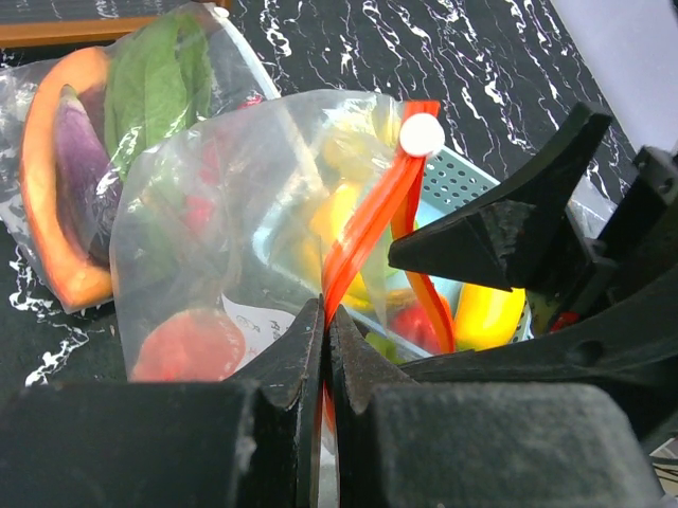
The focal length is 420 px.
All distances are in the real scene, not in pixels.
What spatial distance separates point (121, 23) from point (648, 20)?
0.776 metres

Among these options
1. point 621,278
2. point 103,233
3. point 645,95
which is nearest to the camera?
point 621,278

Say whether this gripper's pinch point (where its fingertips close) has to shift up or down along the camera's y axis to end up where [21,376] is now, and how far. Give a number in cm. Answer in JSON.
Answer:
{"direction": "down", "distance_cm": 7.5}

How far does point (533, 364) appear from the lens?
4.86 inches

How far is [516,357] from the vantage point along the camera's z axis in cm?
12.8

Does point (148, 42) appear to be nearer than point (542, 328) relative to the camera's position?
No

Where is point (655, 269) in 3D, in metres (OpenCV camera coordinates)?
(0.111, 0.004, 0.141)

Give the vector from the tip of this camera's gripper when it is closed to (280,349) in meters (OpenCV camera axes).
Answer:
(-0.010, 0.003, -0.053)

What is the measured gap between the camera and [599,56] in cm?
73.3

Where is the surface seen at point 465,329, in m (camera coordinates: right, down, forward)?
(0.134, 0.073, 0.414)

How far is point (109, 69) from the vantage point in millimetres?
380

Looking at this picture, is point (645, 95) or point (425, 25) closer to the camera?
point (425, 25)

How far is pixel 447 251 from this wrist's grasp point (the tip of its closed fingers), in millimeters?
99

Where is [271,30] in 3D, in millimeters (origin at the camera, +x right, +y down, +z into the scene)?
(-74, -281, 510)

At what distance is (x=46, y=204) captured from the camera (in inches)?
12.73

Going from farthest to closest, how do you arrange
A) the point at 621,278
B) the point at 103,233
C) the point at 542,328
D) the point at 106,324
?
the point at 106,324 → the point at 103,233 → the point at 542,328 → the point at 621,278

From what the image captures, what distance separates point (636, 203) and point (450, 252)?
84 millimetres

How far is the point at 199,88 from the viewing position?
385 mm

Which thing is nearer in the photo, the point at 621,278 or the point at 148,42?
the point at 621,278

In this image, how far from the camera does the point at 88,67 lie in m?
0.377

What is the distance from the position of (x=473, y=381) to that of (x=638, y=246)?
82 mm

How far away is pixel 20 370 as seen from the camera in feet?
1.060

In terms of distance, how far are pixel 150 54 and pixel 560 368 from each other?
1.353 feet

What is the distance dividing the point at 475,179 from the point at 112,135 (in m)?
0.350

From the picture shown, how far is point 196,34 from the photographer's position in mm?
411

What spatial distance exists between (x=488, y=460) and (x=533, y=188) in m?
0.194

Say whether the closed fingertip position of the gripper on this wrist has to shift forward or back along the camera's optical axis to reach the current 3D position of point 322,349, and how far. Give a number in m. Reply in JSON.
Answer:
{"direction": "back", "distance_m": 0.036}
